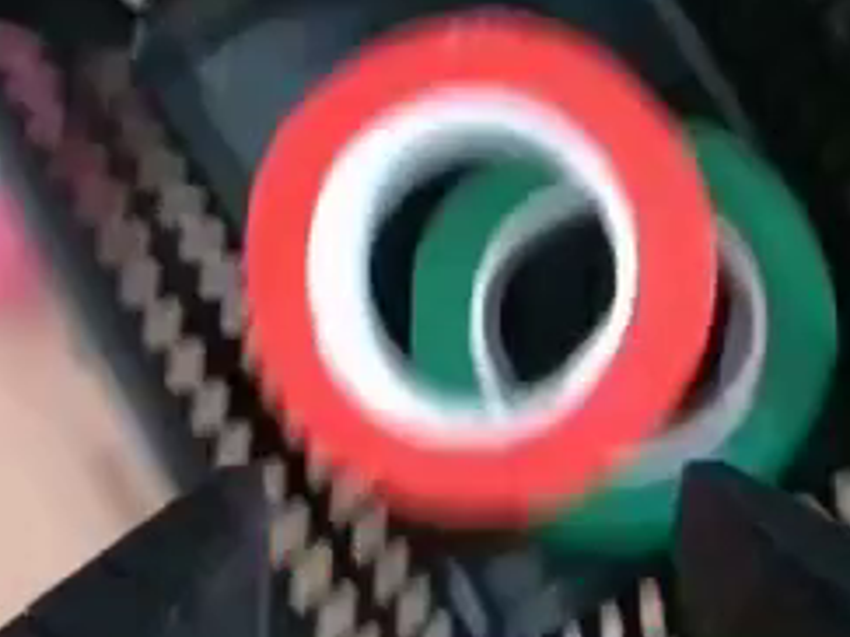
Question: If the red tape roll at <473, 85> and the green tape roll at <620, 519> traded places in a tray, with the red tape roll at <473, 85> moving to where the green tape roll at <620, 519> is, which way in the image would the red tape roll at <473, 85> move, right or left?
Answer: Right.

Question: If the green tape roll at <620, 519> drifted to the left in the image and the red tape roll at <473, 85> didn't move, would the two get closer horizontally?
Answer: Yes.

